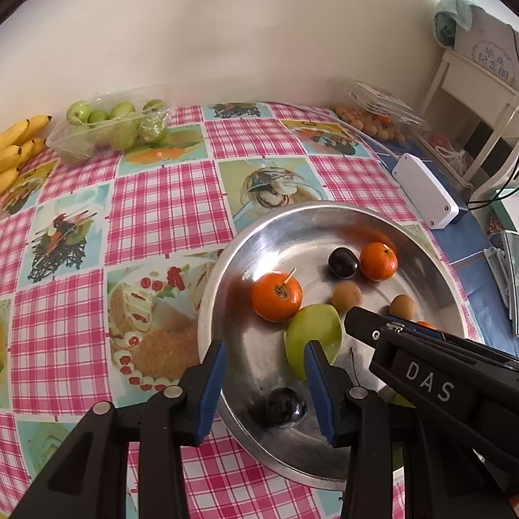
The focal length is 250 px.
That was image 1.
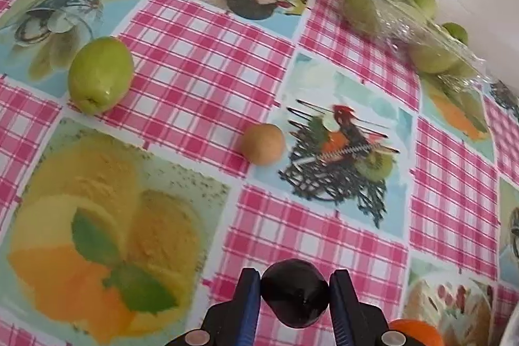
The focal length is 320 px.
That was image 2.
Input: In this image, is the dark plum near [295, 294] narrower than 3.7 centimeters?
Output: Yes.
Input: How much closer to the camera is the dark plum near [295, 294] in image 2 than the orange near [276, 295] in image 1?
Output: 5.1 centimeters.
